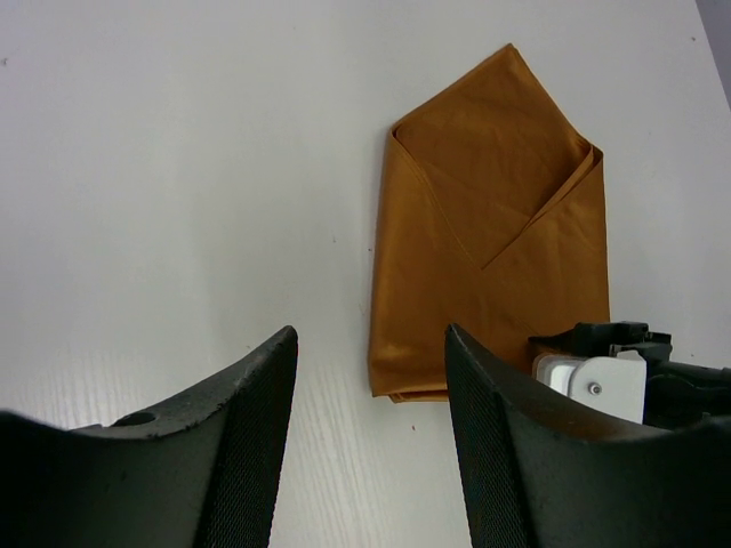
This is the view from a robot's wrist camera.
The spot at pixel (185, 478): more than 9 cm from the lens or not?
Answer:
No
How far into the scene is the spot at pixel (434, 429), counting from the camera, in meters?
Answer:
Approximately 0.338 m
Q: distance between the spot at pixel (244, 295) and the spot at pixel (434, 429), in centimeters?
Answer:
Approximately 17.2 cm
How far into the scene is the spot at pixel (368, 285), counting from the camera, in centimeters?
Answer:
Approximately 33.7 cm
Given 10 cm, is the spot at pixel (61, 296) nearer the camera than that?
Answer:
No
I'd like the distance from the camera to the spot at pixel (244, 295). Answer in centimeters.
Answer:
Approximately 30.1 cm
